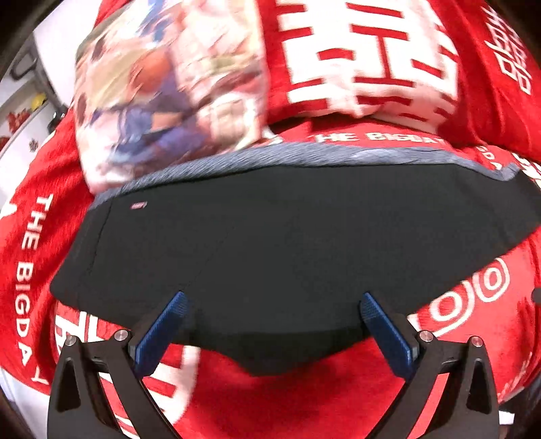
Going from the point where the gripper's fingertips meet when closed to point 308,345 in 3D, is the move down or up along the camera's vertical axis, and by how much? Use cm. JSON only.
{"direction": "down", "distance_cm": 4.5}

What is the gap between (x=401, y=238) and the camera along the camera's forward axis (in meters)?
0.162

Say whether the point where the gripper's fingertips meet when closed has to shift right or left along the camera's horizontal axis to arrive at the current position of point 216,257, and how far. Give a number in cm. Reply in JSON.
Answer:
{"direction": "left", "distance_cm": 4.5}

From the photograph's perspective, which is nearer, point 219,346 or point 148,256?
point 219,346

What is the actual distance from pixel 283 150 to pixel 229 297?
152mm

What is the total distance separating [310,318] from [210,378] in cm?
9.2

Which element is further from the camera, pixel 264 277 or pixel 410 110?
pixel 410 110

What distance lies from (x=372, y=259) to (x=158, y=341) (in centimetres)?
15.8

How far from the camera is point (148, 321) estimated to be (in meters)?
0.077

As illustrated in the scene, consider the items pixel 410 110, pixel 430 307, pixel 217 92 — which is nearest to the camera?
pixel 430 307

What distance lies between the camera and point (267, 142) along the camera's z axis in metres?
0.275

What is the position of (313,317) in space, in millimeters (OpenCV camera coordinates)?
(29, 61, 135)

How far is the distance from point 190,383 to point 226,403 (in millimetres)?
34

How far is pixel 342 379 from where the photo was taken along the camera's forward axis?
0.115 m

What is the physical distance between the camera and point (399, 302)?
0.134 m

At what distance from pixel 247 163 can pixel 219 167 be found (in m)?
0.030

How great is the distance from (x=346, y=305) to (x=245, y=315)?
2.88 inches

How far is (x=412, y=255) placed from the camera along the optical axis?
0.153m

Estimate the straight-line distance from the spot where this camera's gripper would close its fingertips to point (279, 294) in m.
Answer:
0.021

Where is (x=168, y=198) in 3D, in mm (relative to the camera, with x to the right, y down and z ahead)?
(-113, -35, 207)

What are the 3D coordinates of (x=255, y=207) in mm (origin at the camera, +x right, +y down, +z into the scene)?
(-15, -21, 188)

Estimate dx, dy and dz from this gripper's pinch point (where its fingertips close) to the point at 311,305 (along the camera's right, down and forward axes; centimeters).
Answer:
(2.8, 1.9, 0.9)

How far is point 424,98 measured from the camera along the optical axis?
0.247 m

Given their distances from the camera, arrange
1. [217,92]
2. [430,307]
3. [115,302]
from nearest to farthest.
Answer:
[430,307] → [115,302] → [217,92]

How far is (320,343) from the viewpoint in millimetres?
128

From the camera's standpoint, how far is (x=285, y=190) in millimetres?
195
